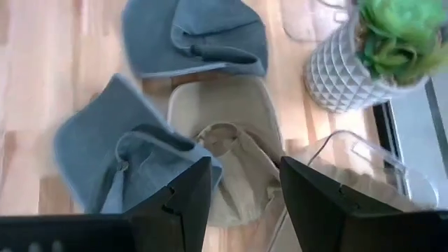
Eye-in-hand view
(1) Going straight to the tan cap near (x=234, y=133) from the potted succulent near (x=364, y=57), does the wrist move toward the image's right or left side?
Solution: Left
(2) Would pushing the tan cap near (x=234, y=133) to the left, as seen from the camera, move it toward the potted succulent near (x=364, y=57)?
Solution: No
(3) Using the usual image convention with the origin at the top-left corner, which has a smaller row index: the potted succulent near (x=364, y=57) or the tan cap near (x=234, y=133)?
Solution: The potted succulent
